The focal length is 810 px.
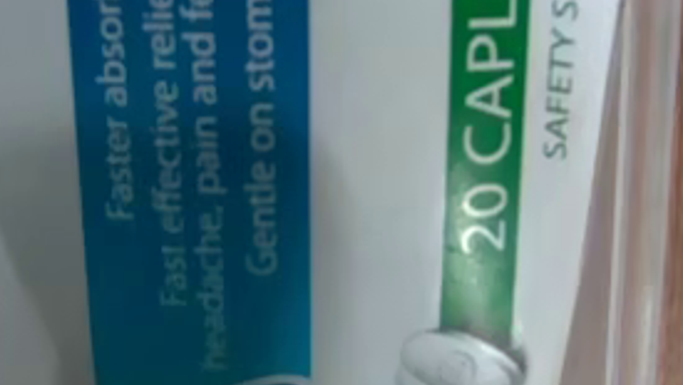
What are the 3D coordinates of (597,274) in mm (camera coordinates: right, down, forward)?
(58, 19, 189)

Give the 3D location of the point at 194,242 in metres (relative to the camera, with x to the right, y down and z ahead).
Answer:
(-0.010, 0.004, 0.056)

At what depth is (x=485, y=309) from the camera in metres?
0.06

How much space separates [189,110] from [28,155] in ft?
0.04

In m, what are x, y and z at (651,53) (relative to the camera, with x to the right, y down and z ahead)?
(0.066, -0.029, 0.180)

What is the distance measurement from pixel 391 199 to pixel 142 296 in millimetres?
19

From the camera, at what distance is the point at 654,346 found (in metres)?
0.19

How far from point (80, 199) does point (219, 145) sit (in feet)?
0.03

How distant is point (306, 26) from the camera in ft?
0.18

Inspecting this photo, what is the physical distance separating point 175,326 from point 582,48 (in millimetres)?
35

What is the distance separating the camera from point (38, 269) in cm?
5.6

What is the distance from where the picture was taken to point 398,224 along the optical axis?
0.06 meters

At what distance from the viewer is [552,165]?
0.06 m

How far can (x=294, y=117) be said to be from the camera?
0.181 feet

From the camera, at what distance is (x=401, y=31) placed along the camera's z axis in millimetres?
55

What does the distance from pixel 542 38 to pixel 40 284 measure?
0.129 ft

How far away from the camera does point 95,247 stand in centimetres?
5.6

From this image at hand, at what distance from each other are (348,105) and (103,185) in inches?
0.70
